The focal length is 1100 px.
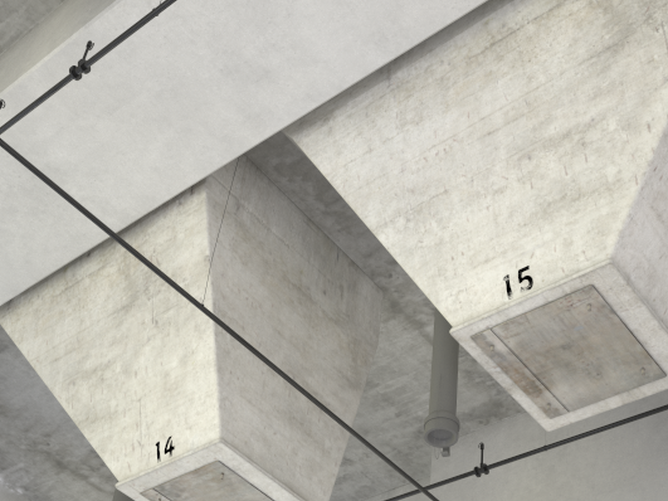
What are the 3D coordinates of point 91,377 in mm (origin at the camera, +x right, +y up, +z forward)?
(-1969, -1018, 8932)

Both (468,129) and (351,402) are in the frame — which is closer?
(468,129)

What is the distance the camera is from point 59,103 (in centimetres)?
837

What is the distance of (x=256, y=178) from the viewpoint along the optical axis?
9.48 metres

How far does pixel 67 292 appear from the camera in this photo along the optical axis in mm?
9576

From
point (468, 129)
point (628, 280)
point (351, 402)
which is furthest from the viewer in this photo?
point (351, 402)

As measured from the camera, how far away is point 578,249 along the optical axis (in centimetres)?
653

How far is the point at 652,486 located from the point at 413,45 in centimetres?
466

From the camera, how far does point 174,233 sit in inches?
350

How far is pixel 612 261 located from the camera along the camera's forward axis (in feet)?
20.8

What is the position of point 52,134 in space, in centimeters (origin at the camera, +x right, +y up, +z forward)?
(-211, 85, 857)

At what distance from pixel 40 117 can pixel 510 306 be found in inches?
154

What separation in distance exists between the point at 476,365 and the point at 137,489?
414 centimetres

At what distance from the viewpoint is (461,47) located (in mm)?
7736

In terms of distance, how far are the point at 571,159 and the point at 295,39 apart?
2.13m

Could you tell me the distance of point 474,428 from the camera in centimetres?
1177

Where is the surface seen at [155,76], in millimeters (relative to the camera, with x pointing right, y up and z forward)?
(-1253, 1194, 8114)

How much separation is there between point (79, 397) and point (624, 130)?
4.78 m

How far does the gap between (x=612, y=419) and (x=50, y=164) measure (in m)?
5.70

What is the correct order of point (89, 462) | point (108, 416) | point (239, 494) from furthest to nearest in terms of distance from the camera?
point (89, 462)
point (108, 416)
point (239, 494)

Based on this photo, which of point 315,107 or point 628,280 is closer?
point 628,280

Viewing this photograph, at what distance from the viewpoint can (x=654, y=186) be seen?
21.3 feet

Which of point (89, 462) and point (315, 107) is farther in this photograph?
point (89, 462)
